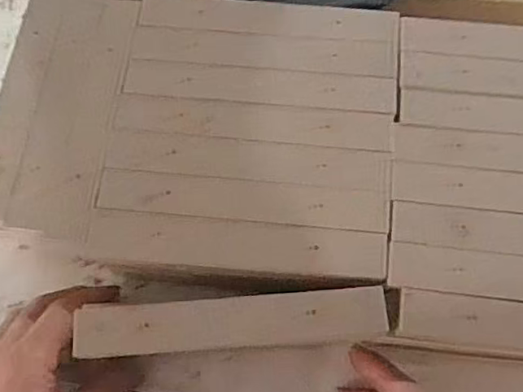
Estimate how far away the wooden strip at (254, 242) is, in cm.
34.4
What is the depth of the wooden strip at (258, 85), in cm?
37.7
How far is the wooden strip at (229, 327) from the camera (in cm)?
32.8
